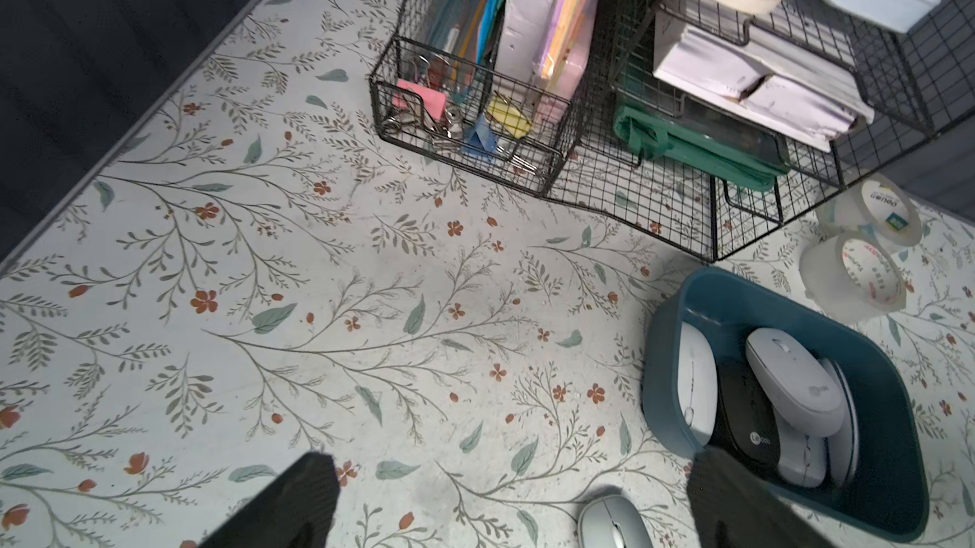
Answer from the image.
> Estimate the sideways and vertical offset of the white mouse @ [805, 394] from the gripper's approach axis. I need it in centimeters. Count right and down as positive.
[+26.5, +16.5]
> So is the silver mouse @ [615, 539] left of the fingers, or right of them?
right
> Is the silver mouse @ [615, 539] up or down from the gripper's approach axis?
down
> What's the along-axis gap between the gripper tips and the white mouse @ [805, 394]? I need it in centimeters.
18.3
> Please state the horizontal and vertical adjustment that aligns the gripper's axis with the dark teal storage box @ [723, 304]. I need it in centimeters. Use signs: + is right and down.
[+22.0, +12.6]
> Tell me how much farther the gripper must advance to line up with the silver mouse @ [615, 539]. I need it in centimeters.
9.9
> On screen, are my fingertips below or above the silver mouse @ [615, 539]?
above
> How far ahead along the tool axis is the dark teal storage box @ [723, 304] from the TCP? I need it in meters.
0.260
